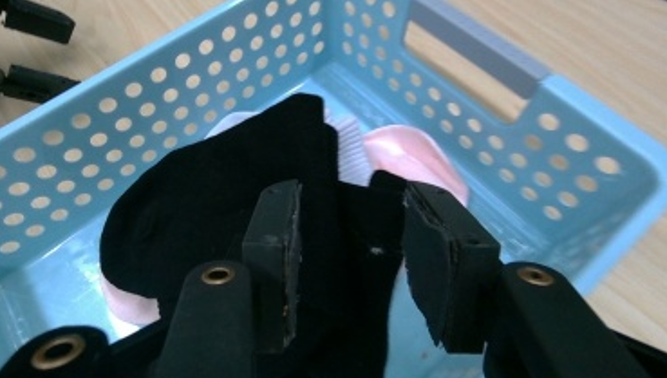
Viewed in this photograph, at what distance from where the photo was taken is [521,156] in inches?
8.15

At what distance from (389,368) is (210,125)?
179 millimetres

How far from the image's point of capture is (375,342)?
0.180m

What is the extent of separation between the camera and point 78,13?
336mm

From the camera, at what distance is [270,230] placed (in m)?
0.078

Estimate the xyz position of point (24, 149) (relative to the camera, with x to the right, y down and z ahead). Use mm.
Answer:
(-148, -19, 181)

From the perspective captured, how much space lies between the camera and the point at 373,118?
0.271 metres

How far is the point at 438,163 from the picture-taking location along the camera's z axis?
23.8 cm

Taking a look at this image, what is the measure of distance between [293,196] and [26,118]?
0.159 m

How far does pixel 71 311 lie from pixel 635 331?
302 millimetres

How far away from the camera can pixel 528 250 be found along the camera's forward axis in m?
0.224

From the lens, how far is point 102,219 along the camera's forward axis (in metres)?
0.238

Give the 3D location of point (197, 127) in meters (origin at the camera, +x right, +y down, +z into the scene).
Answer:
(-0.087, -0.039, 0.247)

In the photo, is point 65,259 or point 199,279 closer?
point 199,279

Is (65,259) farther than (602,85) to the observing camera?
No

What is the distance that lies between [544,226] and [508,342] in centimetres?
17.3

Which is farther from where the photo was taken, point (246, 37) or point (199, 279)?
point (246, 37)

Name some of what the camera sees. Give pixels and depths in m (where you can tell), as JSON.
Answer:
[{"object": "black sock", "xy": [206, 196]}, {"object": "pink cloth", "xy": [405, 149], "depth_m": 0.243}, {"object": "basket", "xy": [568, 152], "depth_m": 0.184}]
